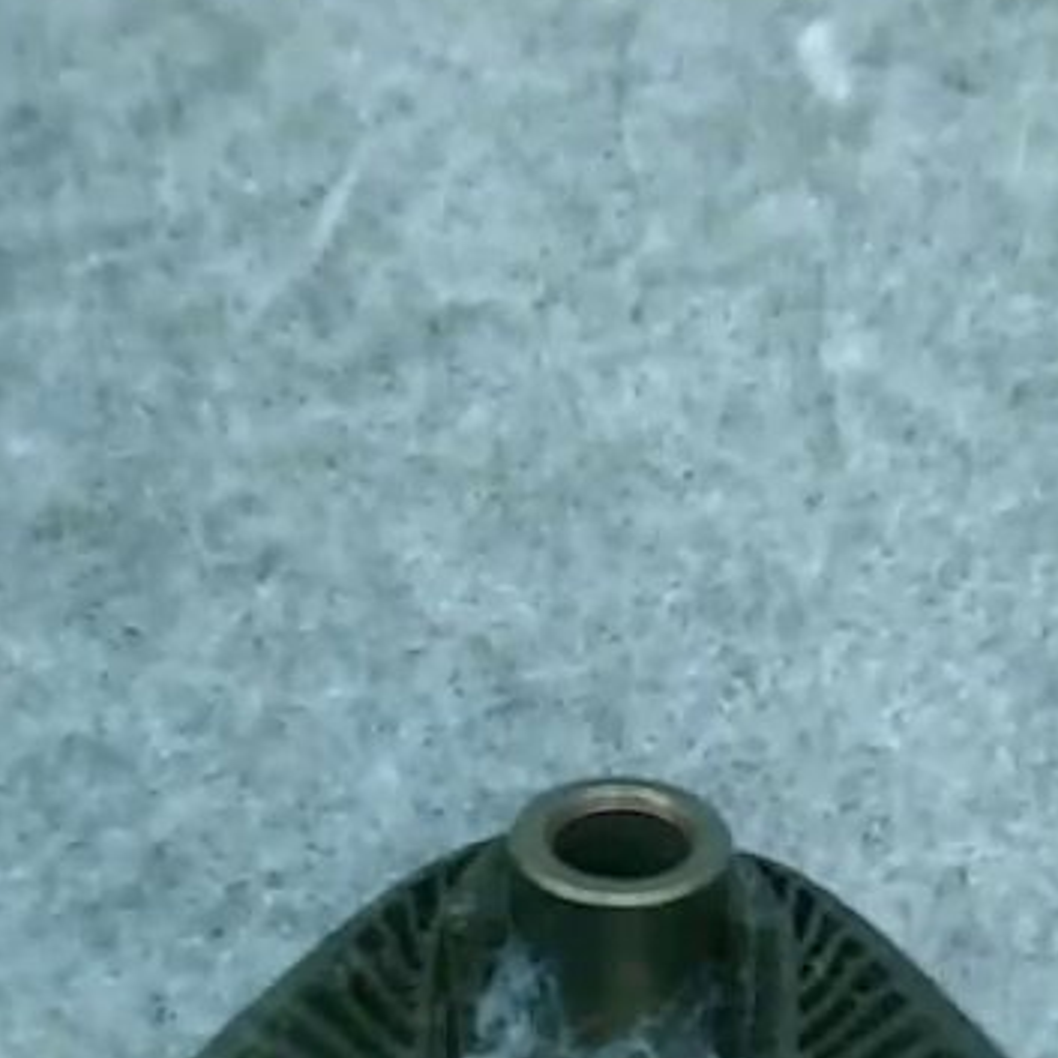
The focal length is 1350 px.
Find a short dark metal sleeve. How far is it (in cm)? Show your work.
Pixel: (603, 978)
Edge pixels: (516, 995), (714, 1000)
Size in pixels = √((714 - 516)² + (1000 - 995)²) = 198 px
Actual size ≈ 1.7 cm
Depth = focal length × actual size / size in pixels = 1350 × 1.7 / 198 = 11.6 cm
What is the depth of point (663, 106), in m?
0.14
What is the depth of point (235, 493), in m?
0.15
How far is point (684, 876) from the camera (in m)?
0.11
